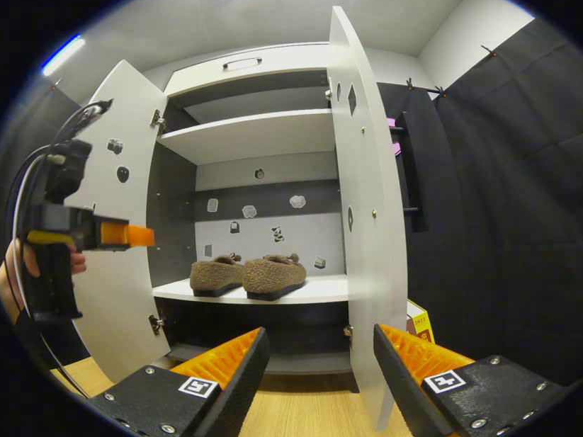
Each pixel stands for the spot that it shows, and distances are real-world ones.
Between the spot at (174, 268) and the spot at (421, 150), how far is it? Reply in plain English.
Around 1.094 m.

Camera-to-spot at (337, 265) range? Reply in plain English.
It's about 0.729 m away.

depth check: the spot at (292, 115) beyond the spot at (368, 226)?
yes

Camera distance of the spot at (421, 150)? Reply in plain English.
Roughly 0.855 m.

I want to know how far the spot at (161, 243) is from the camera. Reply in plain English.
About 0.557 m from the camera.

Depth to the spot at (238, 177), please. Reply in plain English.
It's 0.780 m away.

